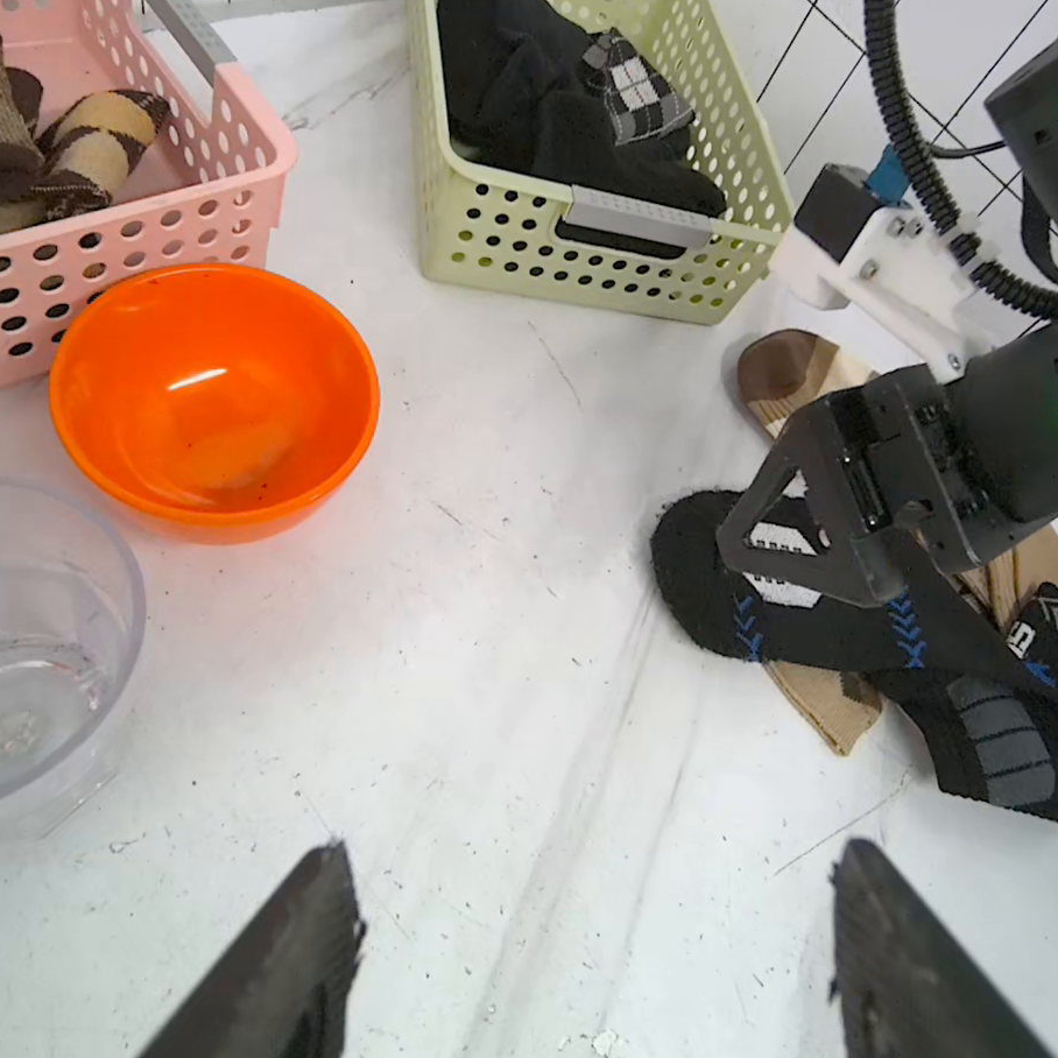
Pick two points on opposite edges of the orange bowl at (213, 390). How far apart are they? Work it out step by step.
True span ≈ 10.1 cm
Edge pixels: (144, 511), (284, 279)
Span in the image = sqrt((284 - 144)^2 + (511 - 279)^2) = 271 px
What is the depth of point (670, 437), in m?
0.435
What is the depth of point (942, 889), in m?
0.356
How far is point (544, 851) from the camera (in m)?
0.301
